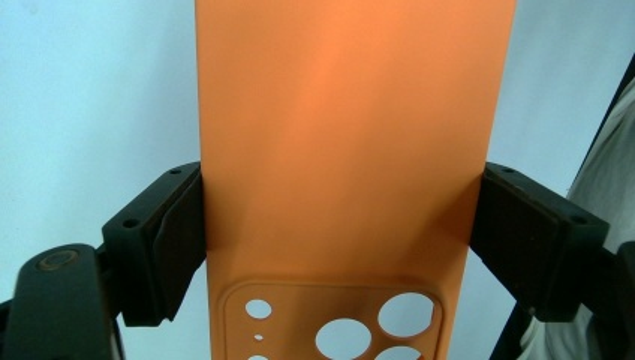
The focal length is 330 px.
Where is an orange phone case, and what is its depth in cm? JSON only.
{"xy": [349, 86], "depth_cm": 7.5}
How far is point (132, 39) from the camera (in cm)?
19.2
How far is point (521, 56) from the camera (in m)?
0.211
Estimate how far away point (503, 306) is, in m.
0.235
